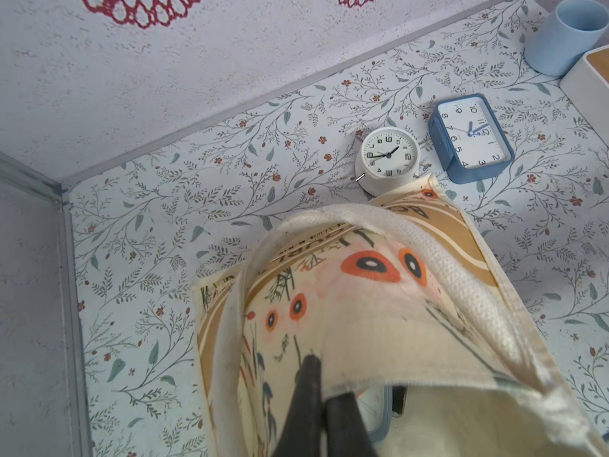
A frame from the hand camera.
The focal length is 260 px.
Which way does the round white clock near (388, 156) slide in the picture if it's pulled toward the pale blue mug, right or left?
right
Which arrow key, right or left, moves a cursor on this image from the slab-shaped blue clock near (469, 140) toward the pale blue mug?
right
